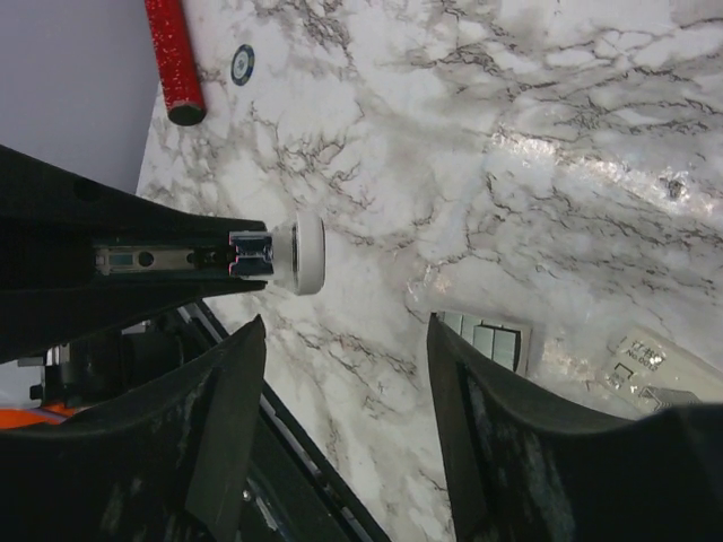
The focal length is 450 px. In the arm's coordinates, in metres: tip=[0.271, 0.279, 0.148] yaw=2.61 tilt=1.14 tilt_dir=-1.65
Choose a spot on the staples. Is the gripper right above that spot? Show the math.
Staples: pixel (493, 341)
Where the gripper would land: (511, 323)
Offset right in the image ≈ -0.011 m
Offset up in the image ≈ -0.010 m
Image right, in the arm's axes = (cos(yaw), sin(yaw)) = (cos(2.61), sin(2.61)) = (-0.862, 0.507)
Image up, in the arm's axes = (-sin(yaw), cos(yaw)) = (-0.507, -0.862)
Move = offset right × image right + offset up × image up = -0.011 × (-0.862, 0.507) + (-0.010) × (-0.507, -0.862) = (0.015, 0.003) m
Goal = tip + move = (0.271, 0.279) + (0.015, 0.003) = (0.286, 0.282) m
Length of the move = √(0.015² + 0.003²) = 0.015 m
Lined up (within 0.02 m)? 0.015 < 0.02, so yes
